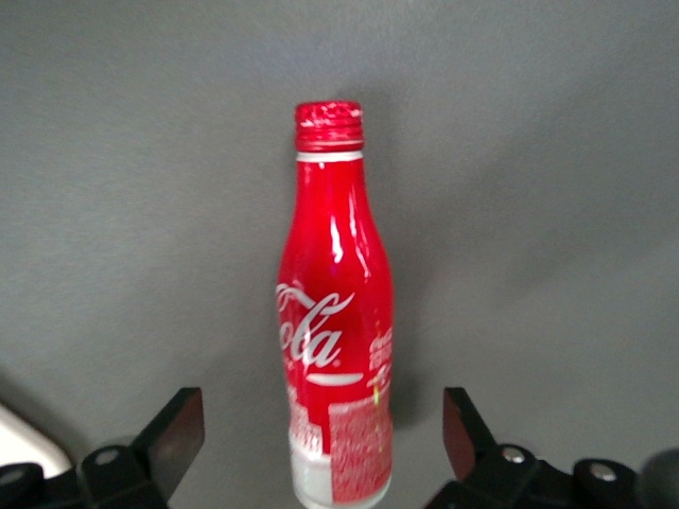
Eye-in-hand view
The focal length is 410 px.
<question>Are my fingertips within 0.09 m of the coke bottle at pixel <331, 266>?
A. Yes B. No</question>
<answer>A</answer>
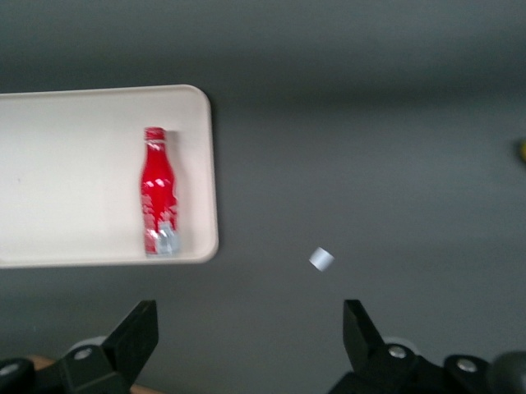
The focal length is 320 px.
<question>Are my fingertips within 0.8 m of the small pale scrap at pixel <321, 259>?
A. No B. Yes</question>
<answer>B</answer>
